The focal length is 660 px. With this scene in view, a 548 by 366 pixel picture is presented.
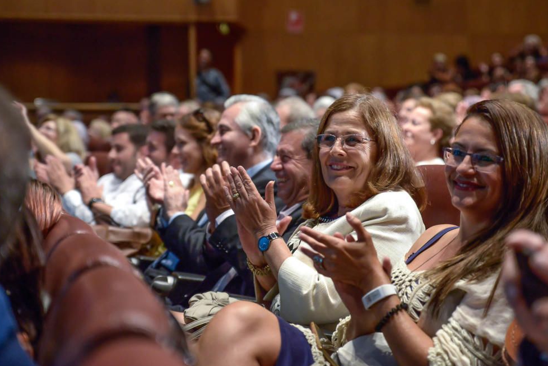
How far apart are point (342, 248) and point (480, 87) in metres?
8.14

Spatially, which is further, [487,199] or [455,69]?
[455,69]

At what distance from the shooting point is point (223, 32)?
1040 cm

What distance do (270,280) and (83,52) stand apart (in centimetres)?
962

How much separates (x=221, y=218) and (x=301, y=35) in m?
9.02

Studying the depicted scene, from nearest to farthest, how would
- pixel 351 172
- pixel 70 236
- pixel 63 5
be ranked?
pixel 70 236 < pixel 351 172 < pixel 63 5

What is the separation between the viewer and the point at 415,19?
11279mm

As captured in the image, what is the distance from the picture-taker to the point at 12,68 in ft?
34.4

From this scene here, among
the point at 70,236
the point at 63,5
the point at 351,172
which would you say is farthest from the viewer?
the point at 63,5

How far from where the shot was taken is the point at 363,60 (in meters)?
11.3

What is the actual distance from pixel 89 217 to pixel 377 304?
2495 millimetres

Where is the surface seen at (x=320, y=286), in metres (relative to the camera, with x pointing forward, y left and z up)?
(1.77, -0.13, -0.28)

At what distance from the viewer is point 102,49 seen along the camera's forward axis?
1084 cm

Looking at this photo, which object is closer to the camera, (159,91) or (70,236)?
(70,236)

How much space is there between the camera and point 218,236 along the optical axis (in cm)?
232

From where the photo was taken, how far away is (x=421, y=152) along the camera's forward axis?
3.68m

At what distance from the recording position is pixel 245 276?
2.31 metres

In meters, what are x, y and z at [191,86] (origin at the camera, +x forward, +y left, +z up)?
(9.70, 1.21, 1.42)

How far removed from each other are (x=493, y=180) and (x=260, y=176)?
4.64 feet

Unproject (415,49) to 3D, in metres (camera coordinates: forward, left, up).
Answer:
(11.33, -2.43, 2.30)

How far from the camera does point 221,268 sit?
2488 millimetres

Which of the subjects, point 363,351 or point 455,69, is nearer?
point 363,351

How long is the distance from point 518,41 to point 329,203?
1099 cm
